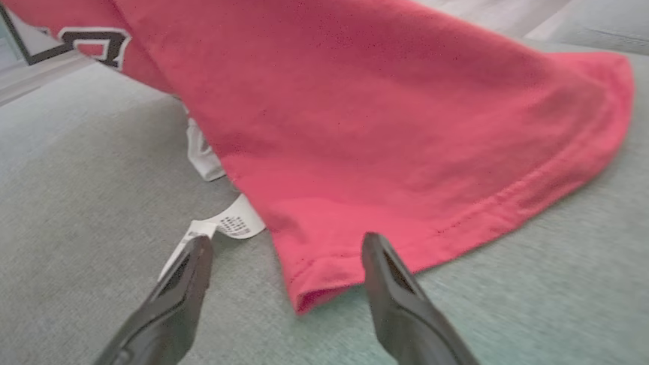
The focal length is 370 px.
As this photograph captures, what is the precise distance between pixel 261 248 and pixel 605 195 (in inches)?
6.00

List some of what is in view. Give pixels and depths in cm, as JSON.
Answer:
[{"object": "care label", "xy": [229, 223], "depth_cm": 17.9}]

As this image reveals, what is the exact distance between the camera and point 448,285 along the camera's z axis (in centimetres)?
14.3

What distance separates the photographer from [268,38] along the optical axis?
187 millimetres

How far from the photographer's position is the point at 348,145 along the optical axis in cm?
19.1

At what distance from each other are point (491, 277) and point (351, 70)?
0.12 metres

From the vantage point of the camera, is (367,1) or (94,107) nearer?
(367,1)

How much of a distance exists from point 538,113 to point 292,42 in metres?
0.13

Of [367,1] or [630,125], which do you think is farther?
[630,125]

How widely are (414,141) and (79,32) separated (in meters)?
0.18

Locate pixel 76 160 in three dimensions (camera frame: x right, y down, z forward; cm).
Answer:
(-18.8, -1.8, 26.3)

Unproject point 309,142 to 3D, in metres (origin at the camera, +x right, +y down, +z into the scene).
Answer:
(-0.008, -0.020, 0.191)

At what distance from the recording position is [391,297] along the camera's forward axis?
8.3cm

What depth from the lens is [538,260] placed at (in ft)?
0.48

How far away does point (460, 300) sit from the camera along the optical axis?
0.453ft

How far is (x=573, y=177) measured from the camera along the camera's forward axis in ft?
0.59

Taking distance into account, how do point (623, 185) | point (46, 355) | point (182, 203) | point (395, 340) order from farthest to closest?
point (182, 203), point (623, 185), point (46, 355), point (395, 340)

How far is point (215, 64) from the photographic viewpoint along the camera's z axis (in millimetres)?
187
